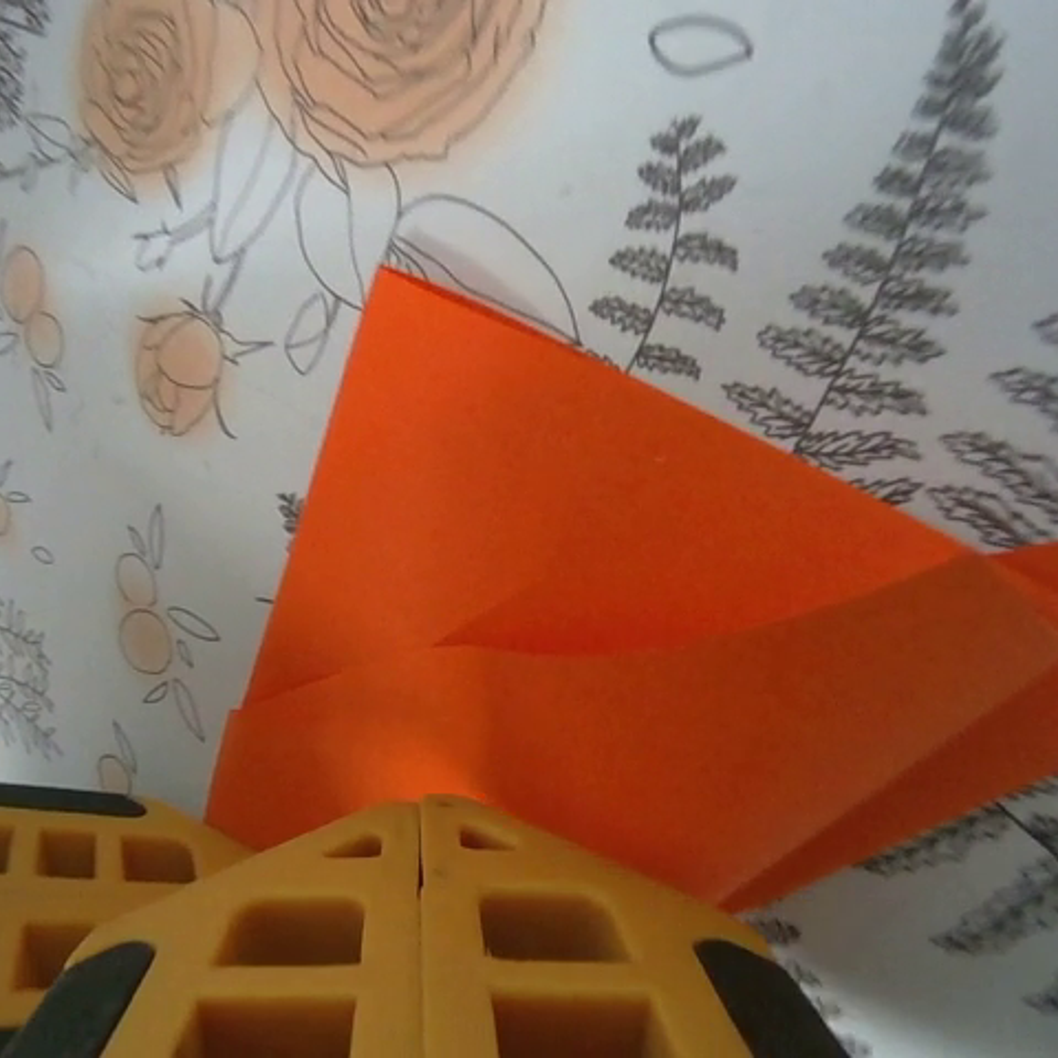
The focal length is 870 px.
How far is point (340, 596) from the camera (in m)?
0.110
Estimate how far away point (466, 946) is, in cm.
6.3
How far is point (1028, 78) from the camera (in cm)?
6.4
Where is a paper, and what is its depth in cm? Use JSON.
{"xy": [578, 607], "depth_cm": 9.2}
